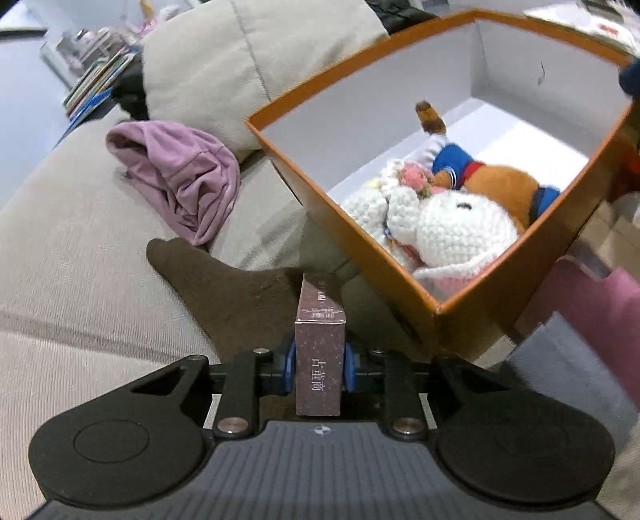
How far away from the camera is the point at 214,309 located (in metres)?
0.245

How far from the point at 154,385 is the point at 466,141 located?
0.312 m

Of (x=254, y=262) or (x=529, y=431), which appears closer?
(x=529, y=431)

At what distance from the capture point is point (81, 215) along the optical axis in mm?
263

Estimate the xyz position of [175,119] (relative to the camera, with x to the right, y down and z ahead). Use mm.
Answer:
(-219, -220, 370)

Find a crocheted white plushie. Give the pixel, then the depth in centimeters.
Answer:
(460, 232), 13.0 centimeters

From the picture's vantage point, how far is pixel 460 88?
0.273 meters

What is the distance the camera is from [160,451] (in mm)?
46

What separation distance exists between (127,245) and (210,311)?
5.60 inches

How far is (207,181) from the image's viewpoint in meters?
0.348

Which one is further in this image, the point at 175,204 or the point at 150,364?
the point at 175,204

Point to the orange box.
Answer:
(400, 280)

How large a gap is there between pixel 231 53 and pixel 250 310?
38.8 centimetres

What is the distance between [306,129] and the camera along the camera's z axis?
0.242 meters

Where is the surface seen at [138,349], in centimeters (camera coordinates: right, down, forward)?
(-15.8, 7.1, 21.6)

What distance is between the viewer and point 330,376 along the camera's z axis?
116 millimetres

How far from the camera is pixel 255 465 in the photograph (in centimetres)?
4.7

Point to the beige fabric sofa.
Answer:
[80, 280]

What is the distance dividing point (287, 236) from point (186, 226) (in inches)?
6.99

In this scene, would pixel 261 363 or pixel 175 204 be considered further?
pixel 175 204
